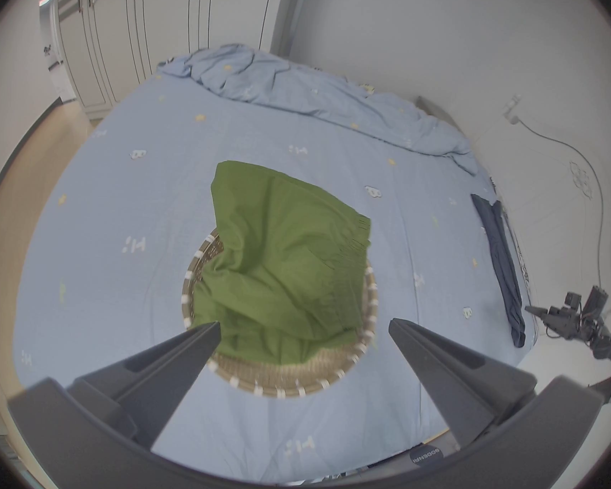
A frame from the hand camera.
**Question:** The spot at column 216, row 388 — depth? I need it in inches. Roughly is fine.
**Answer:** 9 inches

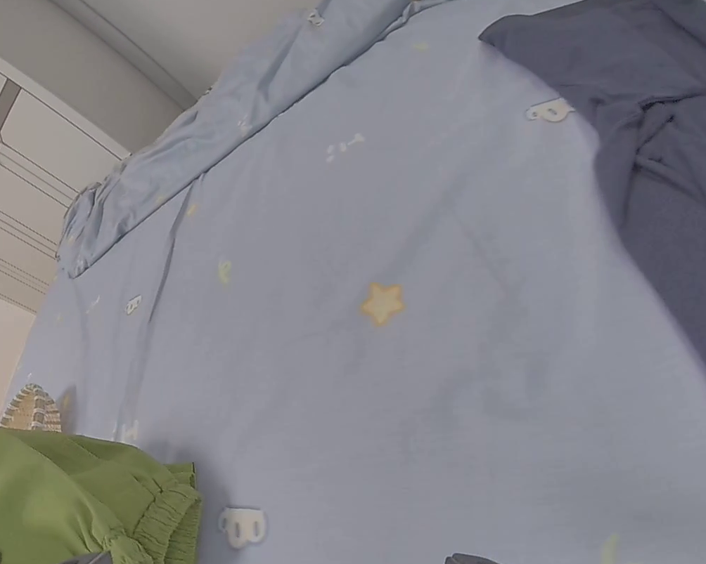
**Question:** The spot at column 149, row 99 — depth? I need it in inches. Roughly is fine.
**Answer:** 54 inches

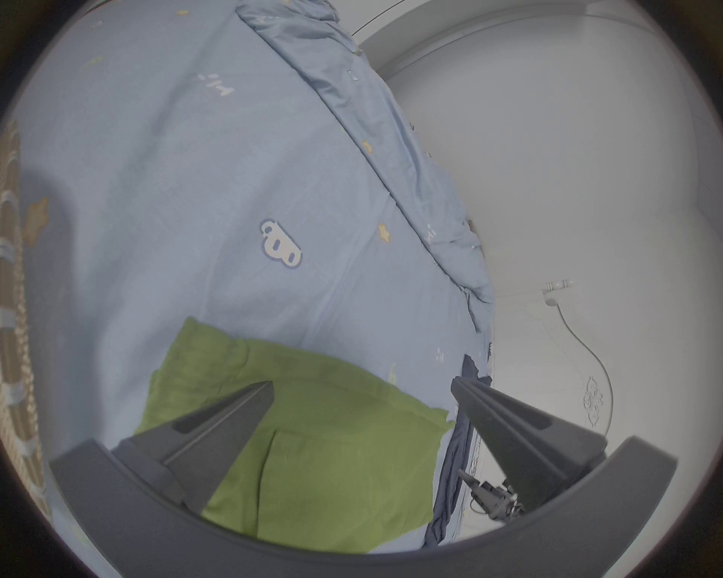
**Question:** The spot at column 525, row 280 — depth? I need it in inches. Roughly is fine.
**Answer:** 42 inches

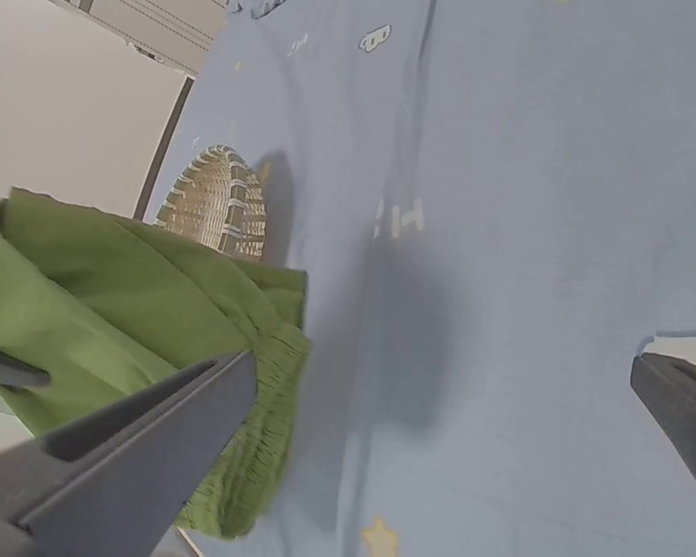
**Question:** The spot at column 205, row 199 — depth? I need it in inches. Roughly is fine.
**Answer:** 24 inches

